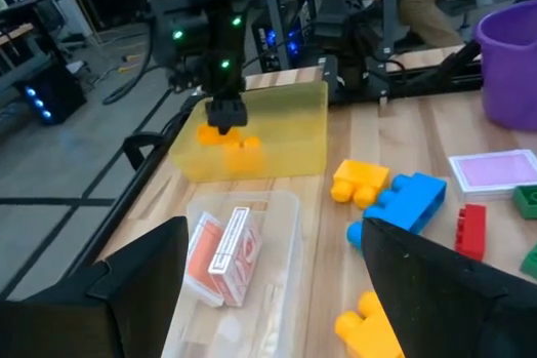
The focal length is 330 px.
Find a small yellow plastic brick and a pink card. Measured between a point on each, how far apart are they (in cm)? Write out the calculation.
Small yellow plastic brick: at (361, 179), depth ~ 43.6 cm
Pink card: at (490, 172), depth ~ 40.1 cm
Gap in the image plane ~ 14.7 cm
Depth gap = 43.6 - 40.1 = 3.5 cm
Total distance = sqrt(gap in the image plane**2 + depth gap**2) = sqrt(14.7**2 + 3.5**2) = 15.1 cm
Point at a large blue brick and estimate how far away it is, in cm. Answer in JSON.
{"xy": [408, 203], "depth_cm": 38.6}
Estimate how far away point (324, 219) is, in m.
0.443
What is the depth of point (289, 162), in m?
0.502
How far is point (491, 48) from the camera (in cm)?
41.1
